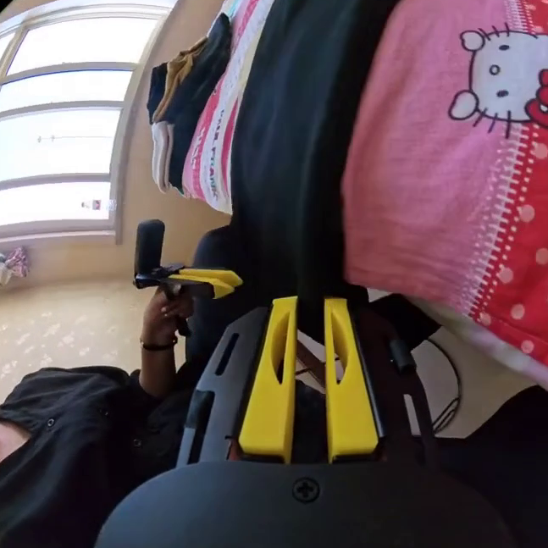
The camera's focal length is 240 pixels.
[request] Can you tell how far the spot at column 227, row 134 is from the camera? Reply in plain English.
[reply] Around 0.39 metres.
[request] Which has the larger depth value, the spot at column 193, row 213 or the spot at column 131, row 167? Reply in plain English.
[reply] The spot at column 193, row 213, it's more distant.
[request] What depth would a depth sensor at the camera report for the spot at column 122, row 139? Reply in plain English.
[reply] Approximately 1.31 metres.
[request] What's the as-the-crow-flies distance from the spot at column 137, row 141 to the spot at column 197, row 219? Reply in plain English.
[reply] It's about 0.73 metres.
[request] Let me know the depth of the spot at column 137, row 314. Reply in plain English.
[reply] It's about 1.27 metres away.
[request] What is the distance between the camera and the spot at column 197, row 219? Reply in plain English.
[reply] 1.76 metres, roughly.
